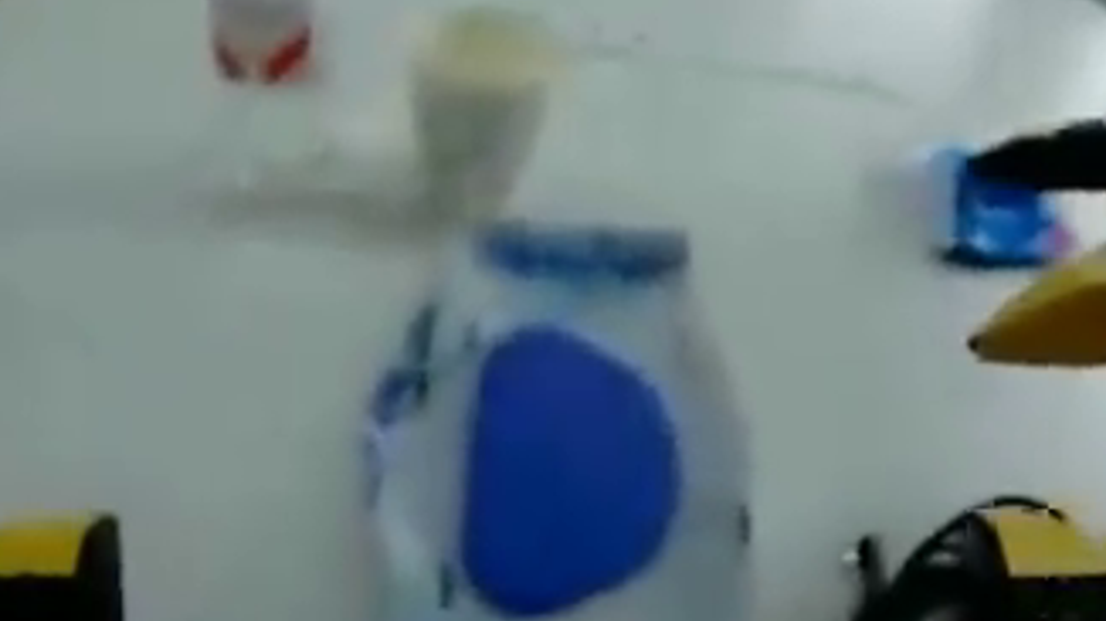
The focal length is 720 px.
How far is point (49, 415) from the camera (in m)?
0.214
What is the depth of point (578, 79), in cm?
43.8
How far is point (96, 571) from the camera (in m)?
0.077
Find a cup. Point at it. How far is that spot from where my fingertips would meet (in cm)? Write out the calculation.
Where the fingertips would meet: pixel (520, 496), depth ≈ 12.4 cm
Cup: pixel (486, 66), depth ≈ 29.7 cm
Ahead = object depth - fingertip depth = 29.7 - 12.4 = 17.3 cm
Right of the fingertips ≈ -1.8 cm
Down from the fingertips ≈ -11.4 cm
Straight-line distance = √(ahead² + right² + down²) = √(17.3² + (-1.8)² + (-11.4)²) = 20.8 cm
